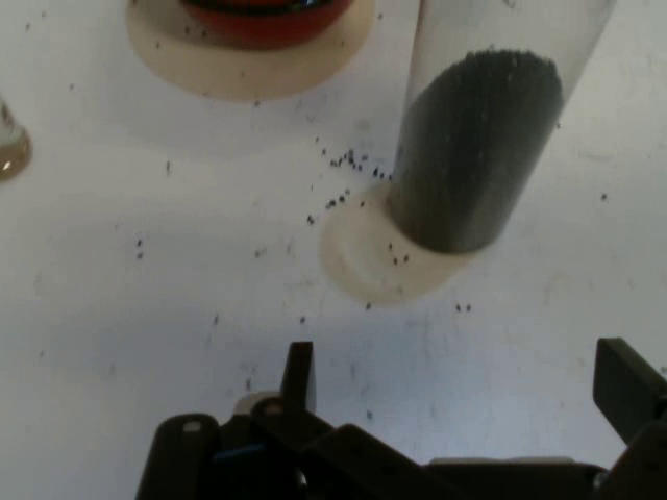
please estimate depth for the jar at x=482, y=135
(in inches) 9.9in from the camera.
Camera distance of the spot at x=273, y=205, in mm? It's roughly 340mm from the lens.
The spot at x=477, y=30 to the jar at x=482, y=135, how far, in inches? Roughly 1.9in.
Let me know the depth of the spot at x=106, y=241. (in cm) I'd estimate 33.2cm.
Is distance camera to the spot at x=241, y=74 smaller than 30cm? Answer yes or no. no
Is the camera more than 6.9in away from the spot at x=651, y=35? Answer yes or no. yes
